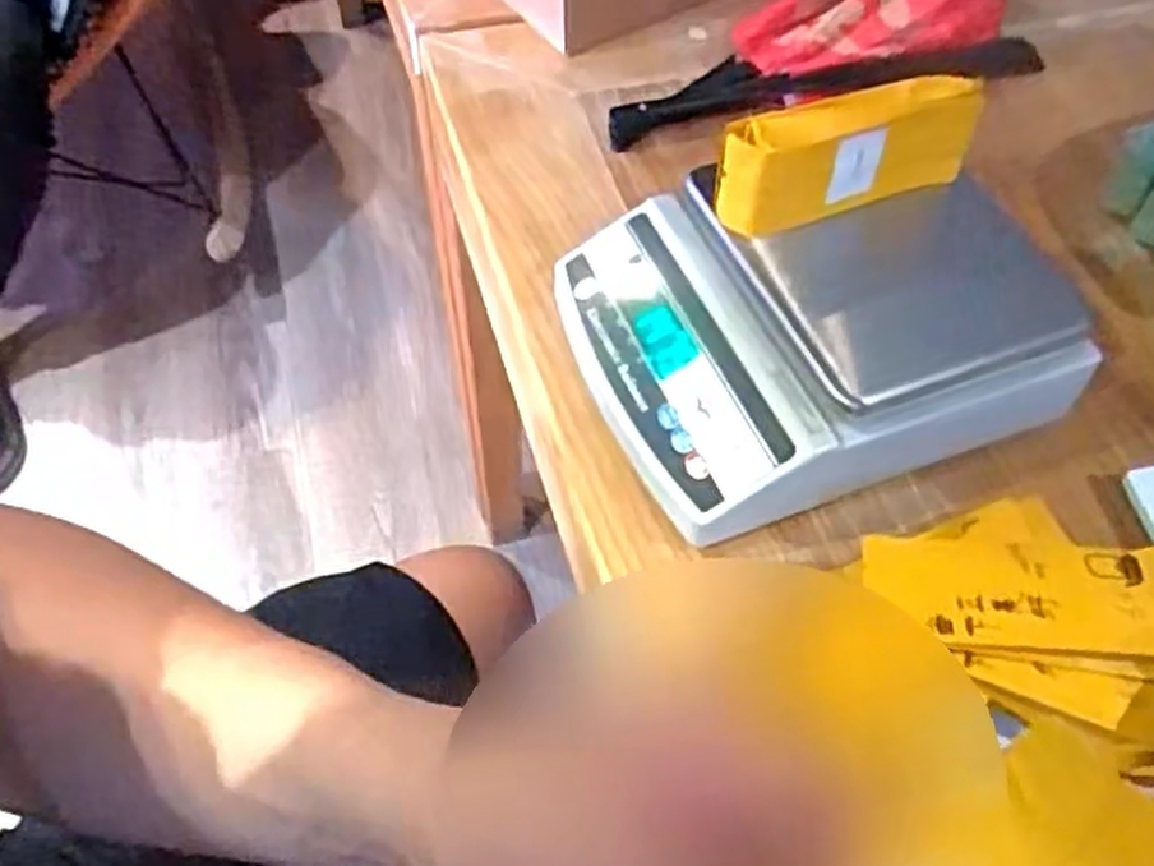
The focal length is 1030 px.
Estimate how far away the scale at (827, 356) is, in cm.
55.0
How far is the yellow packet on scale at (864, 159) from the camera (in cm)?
53.0
